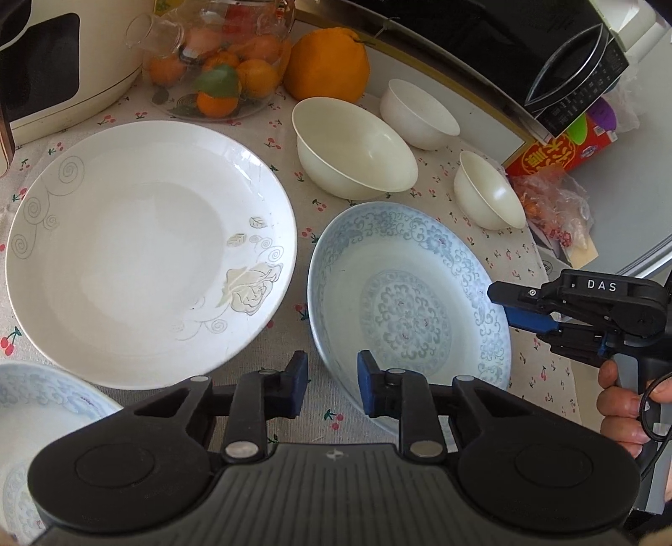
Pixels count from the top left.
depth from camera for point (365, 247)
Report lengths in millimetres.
Somewhere near 230 millimetres.

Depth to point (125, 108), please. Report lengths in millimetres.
Approximately 199 millimetres.

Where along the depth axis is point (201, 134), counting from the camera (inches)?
Close to 7.2 inches.

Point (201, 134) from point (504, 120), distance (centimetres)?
Looks like 51.8 centimetres.

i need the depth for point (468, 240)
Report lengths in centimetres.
That's 32.2 centimetres.

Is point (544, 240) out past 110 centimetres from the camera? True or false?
false

